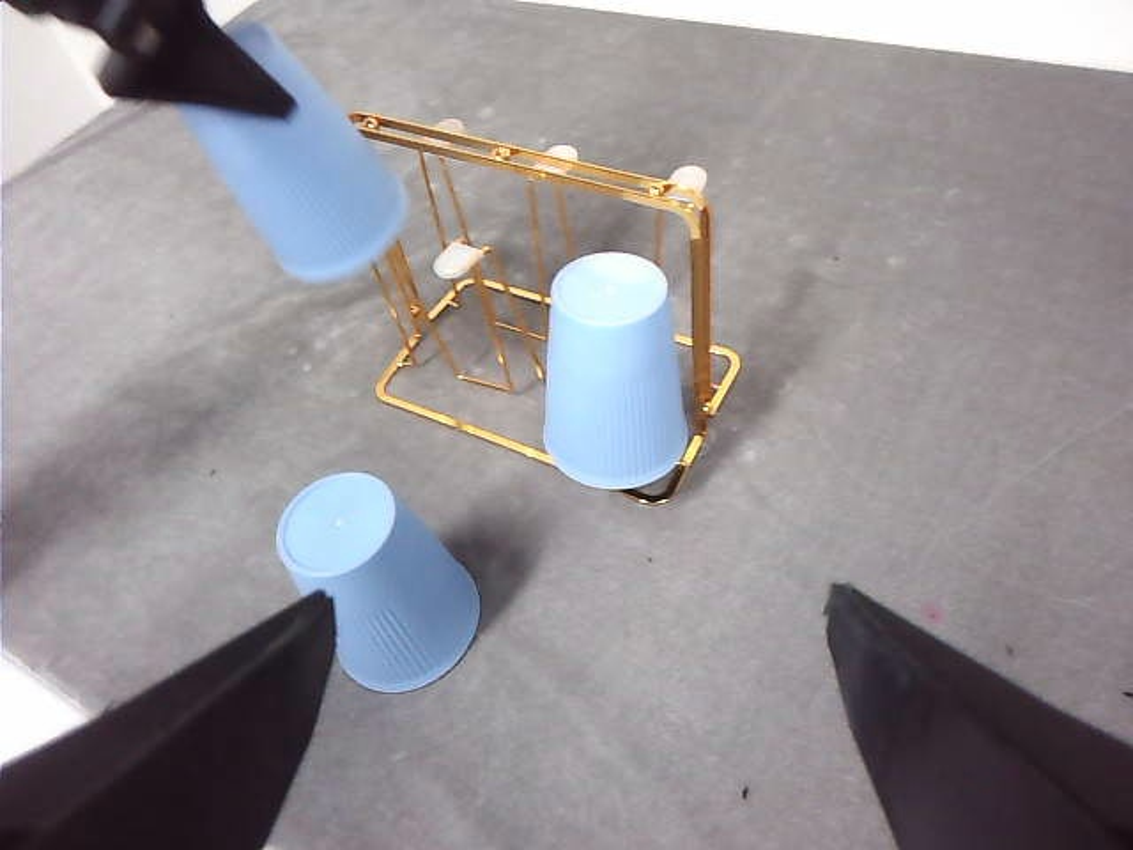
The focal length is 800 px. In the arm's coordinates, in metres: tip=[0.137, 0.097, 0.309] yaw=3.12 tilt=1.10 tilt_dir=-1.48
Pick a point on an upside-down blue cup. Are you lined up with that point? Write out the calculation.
Upside-down blue cup: pixel (303, 169)
Spot straight below the gripper: below the picture
Error right in the picture ≈ -0.143 m
Error up in the picture ≈ 0.267 m
Picture right, in the arm's axes = (cos(yaw), sin(yaw)) = (cos(3.12), sin(3.12)) = (-1.000, 0.022)
Picture up, in the arm's axes = (-sin(yaw), cos(yaw)) = (-0.022, -1.000)
Move = error right · picture right + error up · picture up = -0.143 · (-1.000, 0.022) + 0.267 · (-0.022, -1.000) = (0.137, -0.270) m
Goal = tip + move = (0.137, 0.097) + (0.137, -0.270) = (0.274, -0.173) m
Length of the move = √(0.137² + (-0.270)²) = 0.303 m
Lined up (within 0.02 m)? 0.303 ≥ 0.02, so no
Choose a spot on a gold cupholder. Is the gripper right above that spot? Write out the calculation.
Gold cupholder: pixel (533, 169)
Spot straight below the gripper: below the picture
Error right in the picture ≈ -0.047 m
Error up in the picture ≈ 0.303 m
Picture right, in the arm's axes = (cos(yaw), sin(yaw)) = (cos(3.12), sin(3.12)) = (-1.000, 0.022)
Picture up, in the arm's axes = (-sin(yaw), cos(yaw)) = (-0.022, -1.000)
Move = error right · picture right + error up · picture up = -0.047 · (-1.000, 0.022) + 0.303 · (-0.022, -1.000) = (0.040, -0.304) m
Goal = tip + move = (0.137, 0.097) + (0.040, -0.304) = (0.177, -0.207) m
Length of the move = √(0.040² + (-0.304)²) = 0.307 m
Lined up (within 0.02 m)? 0.307 ≥ 0.02, so no
